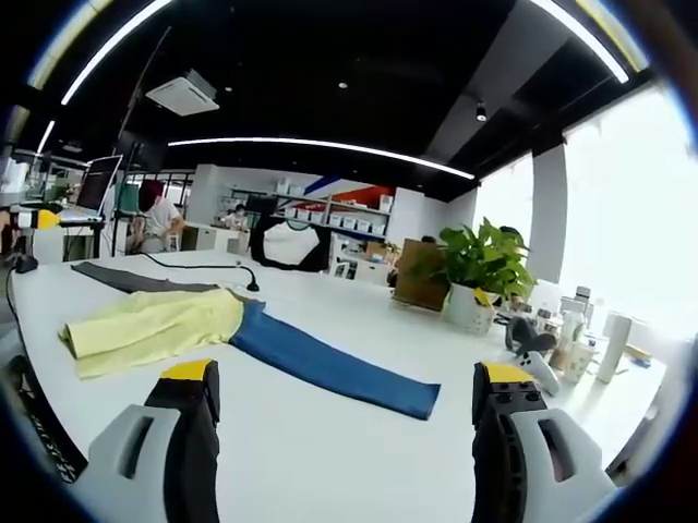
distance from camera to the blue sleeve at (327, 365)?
Roughly 1.0 feet.

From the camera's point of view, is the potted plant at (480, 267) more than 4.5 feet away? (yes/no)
No.

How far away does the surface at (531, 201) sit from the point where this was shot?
Roughly 7.0 feet.

